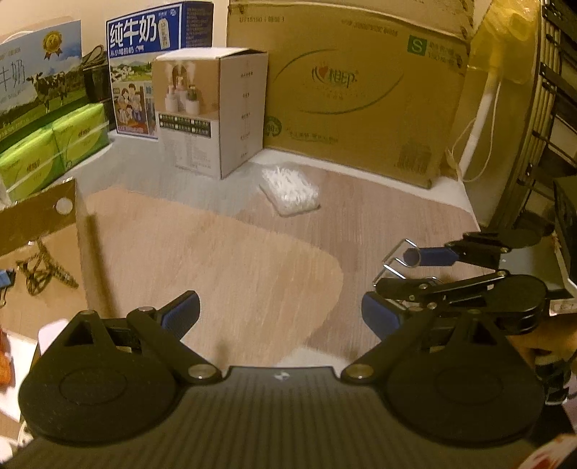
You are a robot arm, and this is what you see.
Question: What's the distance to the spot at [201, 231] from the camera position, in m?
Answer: 0.303 m

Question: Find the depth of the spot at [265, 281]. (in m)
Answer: 0.259 m

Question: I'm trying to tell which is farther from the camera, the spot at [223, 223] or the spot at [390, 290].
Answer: the spot at [223, 223]

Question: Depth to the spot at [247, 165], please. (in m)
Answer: 0.429 m

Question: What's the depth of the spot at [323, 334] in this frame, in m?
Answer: 0.220 m

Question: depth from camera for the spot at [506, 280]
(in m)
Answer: 0.142 m

